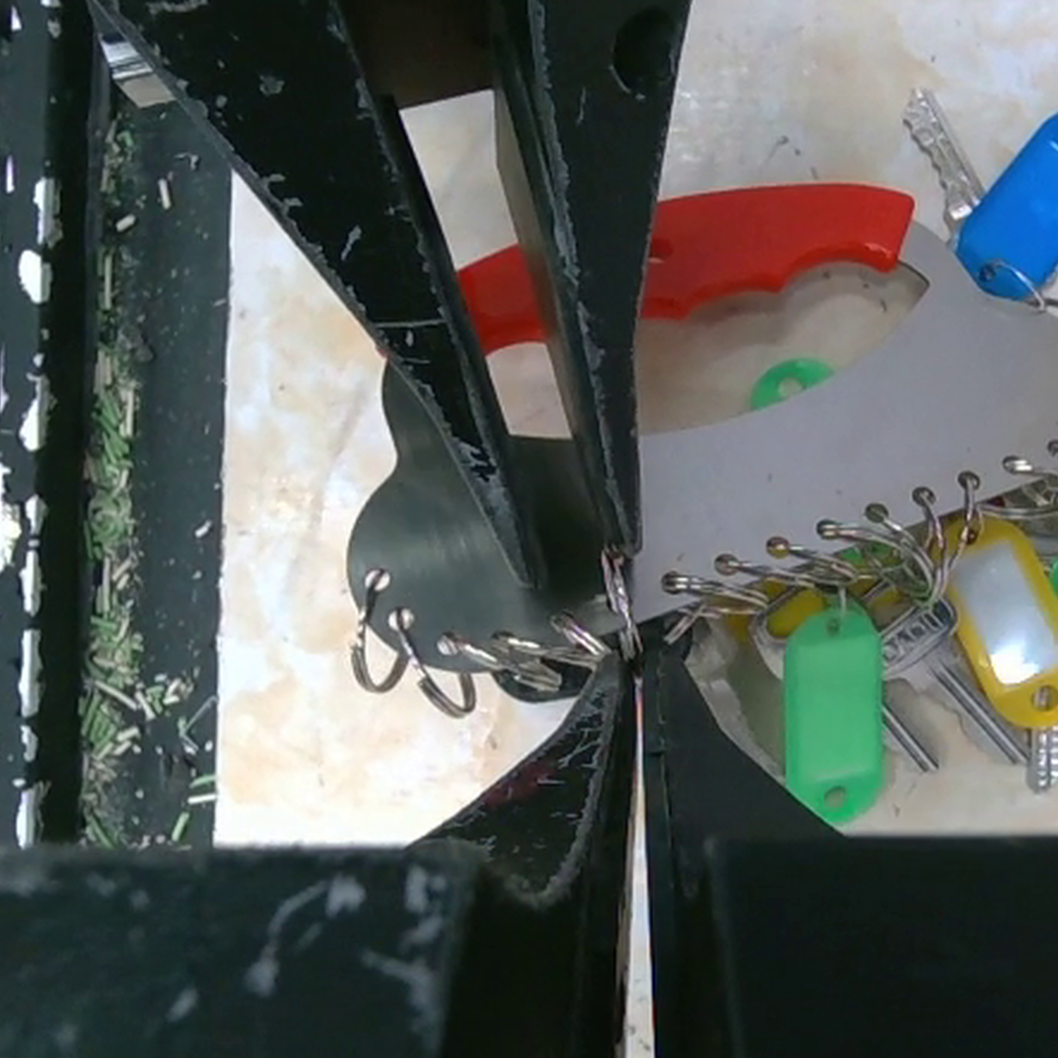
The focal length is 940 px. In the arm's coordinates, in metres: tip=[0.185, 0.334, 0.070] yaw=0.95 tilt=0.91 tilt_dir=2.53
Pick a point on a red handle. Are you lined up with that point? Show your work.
Red handle: at (722, 242)
Where the gripper would land if lowered vertically: (653, 647)
Error right in the picture ≈ 0.014 m
Error up in the picture ≈ 0.082 m
Picture right, in the arm's axes = (cos(yaw), sin(yaw)) = (cos(0.95), sin(0.95)) = (0.582, 0.813)
Picture up, in the arm's axes = (-sin(yaw), cos(yaw)) = (-0.813, 0.582)
Move = error right × picture right + error up × picture up = 0.014 × (0.582, 0.813) + 0.082 × (-0.813, 0.582) = (-0.059, 0.059) m
Target = tip + move = (0.185, 0.334) + (-0.059, 0.059) = (0.126, 0.393) m
Length of the move = √((-0.059)² + 0.059²) = 0.083 m
Lined up (within 0.02 m)? 0.083 ≥ 0.02, so no
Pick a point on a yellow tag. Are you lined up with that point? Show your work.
Yellow tag: at (1018, 641)
Where the gripper would land if lowered vertically: (653, 647)
Error right in the picture ≈ 0.078 m
Error up in the picture ≈ 0.002 m
Picture right, in the arm's axes = (cos(yaw), sin(yaw)) = (cos(0.95), sin(0.95)) = (0.582, 0.813)
Picture up, in the arm's axes = (-sin(yaw), cos(yaw)) = (-0.813, 0.582)
Move = error right × picture right + error up × picture up = 0.078 × (0.582, 0.813) + 0.002 × (-0.813, 0.582) = (0.044, 0.065) m
Target = tip + move = (0.185, 0.334) + (0.044, 0.065) = (0.229, 0.399) m
Length of the move = √(0.044² + 0.065²) = 0.078 m
Lined up (within 0.02 m)? 0.078 ≥ 0.02, so no
